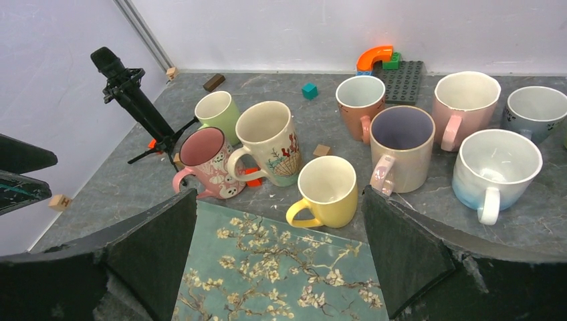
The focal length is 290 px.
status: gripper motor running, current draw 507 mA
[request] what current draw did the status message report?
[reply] 507 mA
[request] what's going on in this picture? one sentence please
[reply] a bunch of colorful mugs sit on a gray surface around a green floral mat, with a black tripod-like stand and a few small blocks nearby, seen from between dark gripper fingers.
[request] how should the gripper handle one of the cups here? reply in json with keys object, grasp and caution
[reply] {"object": "mug with a yellow handle", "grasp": "close gently on the handle or across the rim and lift straight up", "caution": "it may be breakable, so avoid squeezing hard or bumping the nearby mugs"}
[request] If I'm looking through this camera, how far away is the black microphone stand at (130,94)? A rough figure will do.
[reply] 61 centimetres
